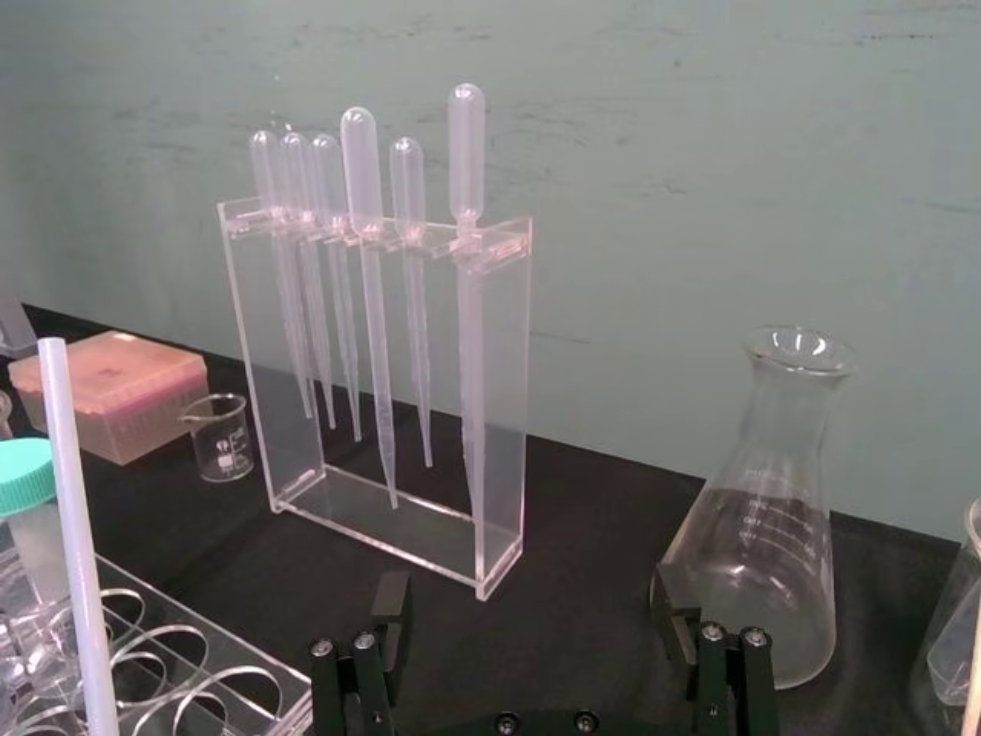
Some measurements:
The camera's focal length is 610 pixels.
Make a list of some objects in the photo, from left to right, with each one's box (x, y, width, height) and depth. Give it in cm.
1. pink plastic box: [9, 331, 199, 134]; 41.9 cm
2. small glass beaker: [179, 394, 74, 89]; 39.3 cm
3. clear acrylic pipette rack: [218, 198, 314, 403]; 24.8 cm
4. plastic transfer pipette: [250, 130, 63, 289]; 29.1 cm
5. plastic transfer pipette: [282, 132, 54, 297]; 28.0 cm
6. plastic transfer pipette: [313, 135, 49, 307]; 26.7 cm
7. plastic transfer pipette: [340, 107, 57, 402]; 24.8 cm
8. plastic transfer pipette: [389, 138, 43, 330]; 24.4 cm
9. plastic transfer pipette: [448, 84, 38, 433]; 23.3 cm
10. glass erlenmeyer flask: [664, 327, 190, 361]; 25.1 cm
11. clear glass beaker: [910, 498, 71, 238]; 24.8 cm

